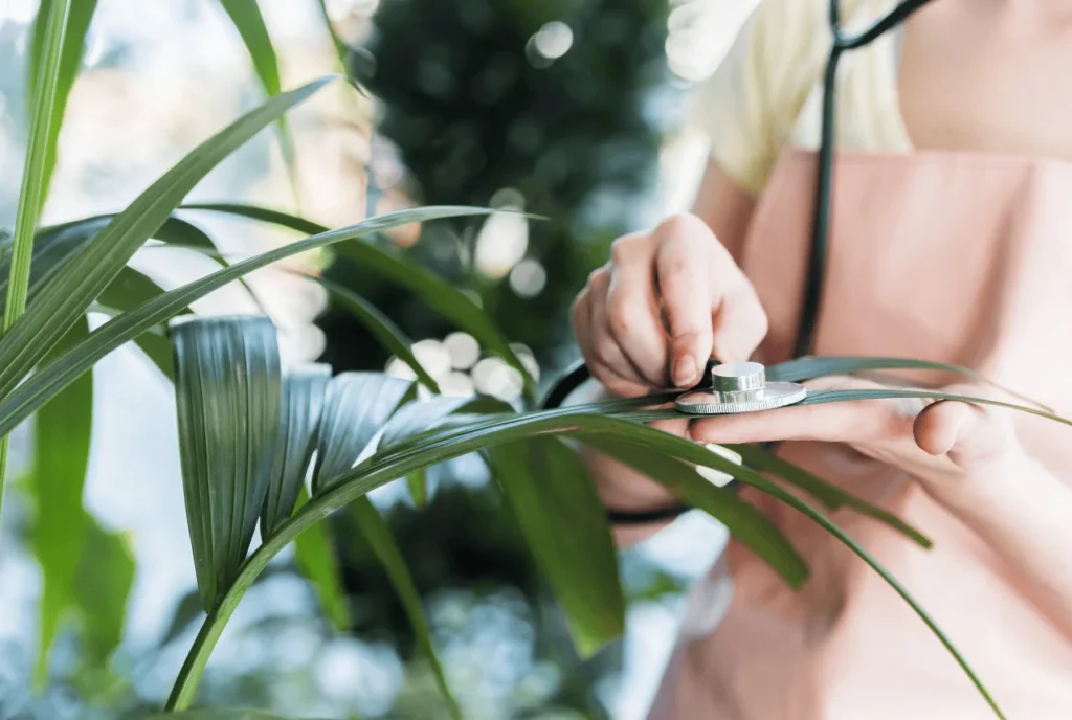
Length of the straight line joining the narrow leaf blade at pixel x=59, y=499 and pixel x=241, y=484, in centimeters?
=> roughly 17.2 centimeters
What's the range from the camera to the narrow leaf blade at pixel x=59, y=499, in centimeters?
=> roughly 61.1 centimeters
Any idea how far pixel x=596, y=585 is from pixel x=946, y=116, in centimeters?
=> roughly 29.5 centimeters
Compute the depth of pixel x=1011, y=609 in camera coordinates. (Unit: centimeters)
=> roughly 63.8 centimeters
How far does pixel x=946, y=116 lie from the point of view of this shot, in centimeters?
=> roughly 65.8 centimeters
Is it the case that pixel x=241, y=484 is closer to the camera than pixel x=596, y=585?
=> yes
